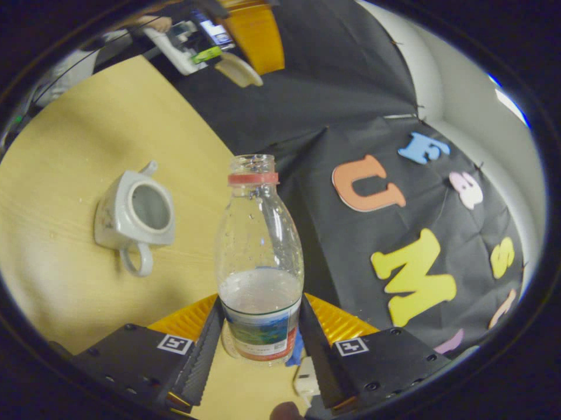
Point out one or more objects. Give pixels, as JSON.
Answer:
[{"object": "counter", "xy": [65, 174]}]

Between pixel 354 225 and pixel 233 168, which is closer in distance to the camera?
pixel 233 168

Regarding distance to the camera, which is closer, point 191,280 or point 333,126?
point 191,280

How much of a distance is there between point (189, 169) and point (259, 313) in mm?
343

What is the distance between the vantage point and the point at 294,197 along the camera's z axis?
787 millimetres

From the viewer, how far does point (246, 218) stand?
0.335 feet

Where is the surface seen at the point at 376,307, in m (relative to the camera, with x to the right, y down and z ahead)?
(0.360, 0.382, 0.546)

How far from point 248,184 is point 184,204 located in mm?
222

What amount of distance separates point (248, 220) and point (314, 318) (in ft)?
0.261

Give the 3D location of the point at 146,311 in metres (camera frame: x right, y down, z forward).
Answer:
(-0.122, 0.105, 0.121)

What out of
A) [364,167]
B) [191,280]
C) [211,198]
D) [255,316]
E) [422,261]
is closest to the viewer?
[255,316]

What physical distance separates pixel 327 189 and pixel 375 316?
0.593 m

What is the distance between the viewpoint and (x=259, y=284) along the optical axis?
0.098 metres

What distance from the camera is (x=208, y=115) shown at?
934mm

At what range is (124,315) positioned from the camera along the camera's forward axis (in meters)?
0.095

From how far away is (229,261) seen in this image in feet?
0.327

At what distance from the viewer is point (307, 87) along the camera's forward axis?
90.3cm

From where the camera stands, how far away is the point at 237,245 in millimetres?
99
